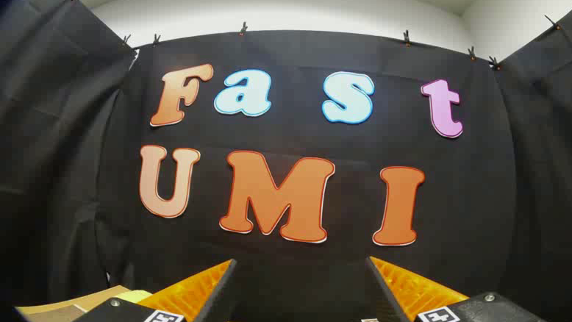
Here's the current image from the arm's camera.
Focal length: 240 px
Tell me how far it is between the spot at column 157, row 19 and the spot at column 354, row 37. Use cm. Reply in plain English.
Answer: Measured point to point, the spot at column 157, row 19 and the spot at column 354, row 37 are 145.9 centimeters apart.
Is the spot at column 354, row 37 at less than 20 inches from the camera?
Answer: no
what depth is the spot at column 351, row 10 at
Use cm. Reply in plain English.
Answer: Relative to the camera, the spot at column 351, row 10 sits at a depth of 138.2 centimeters.
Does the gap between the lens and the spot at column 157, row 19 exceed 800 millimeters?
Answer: yes
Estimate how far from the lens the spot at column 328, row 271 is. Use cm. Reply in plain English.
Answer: From the lens, the spot at column 328, row 271 is about 72.2 centimeters away.
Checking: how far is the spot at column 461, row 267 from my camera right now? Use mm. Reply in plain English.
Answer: The distance from the camera to the spot at column 461, row 267 is 650 millimeters.
